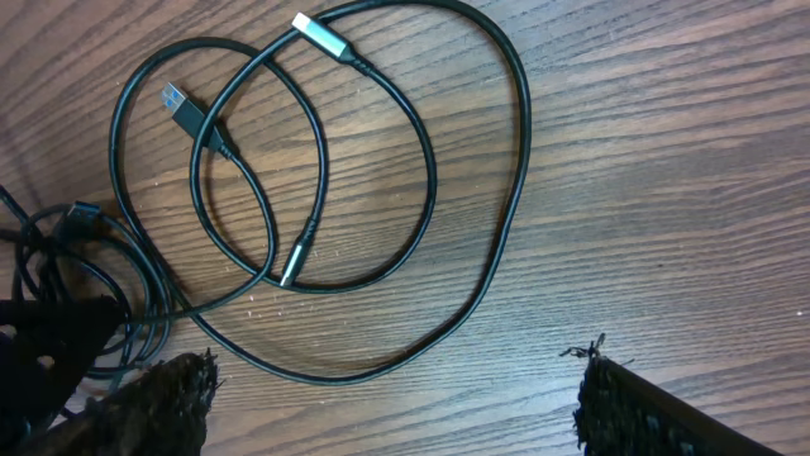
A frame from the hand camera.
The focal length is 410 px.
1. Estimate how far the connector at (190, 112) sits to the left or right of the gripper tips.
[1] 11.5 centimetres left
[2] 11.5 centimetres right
[1]
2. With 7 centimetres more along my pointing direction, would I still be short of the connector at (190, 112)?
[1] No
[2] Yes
[2]
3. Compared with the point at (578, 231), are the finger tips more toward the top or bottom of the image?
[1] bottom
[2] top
[1]
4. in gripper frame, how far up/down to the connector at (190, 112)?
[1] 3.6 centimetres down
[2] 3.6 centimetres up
[2]
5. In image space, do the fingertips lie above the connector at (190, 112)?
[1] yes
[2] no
[2]
